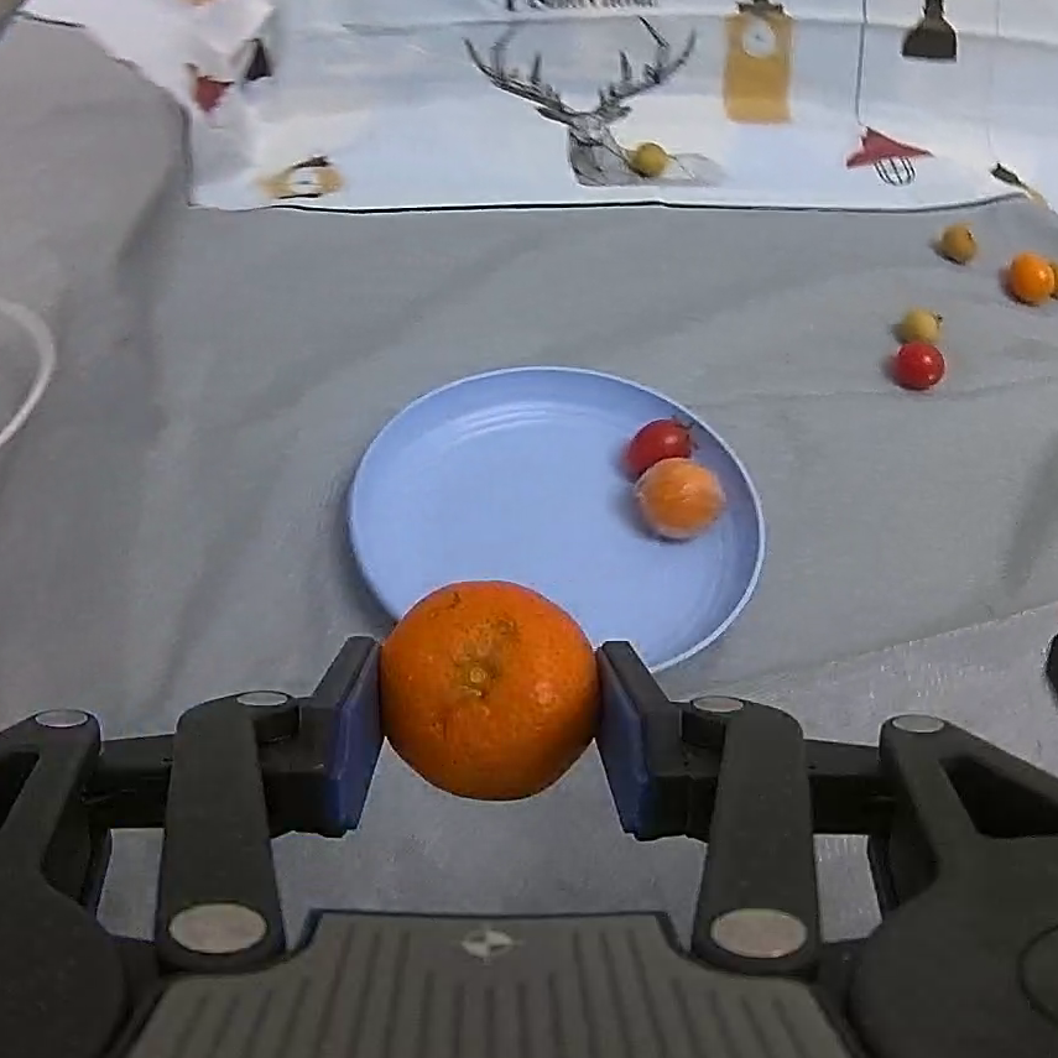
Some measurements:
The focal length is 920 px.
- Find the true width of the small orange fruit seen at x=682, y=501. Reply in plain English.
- The small orange fruit seen at x=682, y=501 has a width of 0.039 m.
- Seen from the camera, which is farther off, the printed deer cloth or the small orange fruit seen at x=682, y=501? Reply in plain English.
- Checking the printed deer cloth against the small orange fruit seen at x=682, y=501, the farther from the camera turns out to be the printed deer cloth.
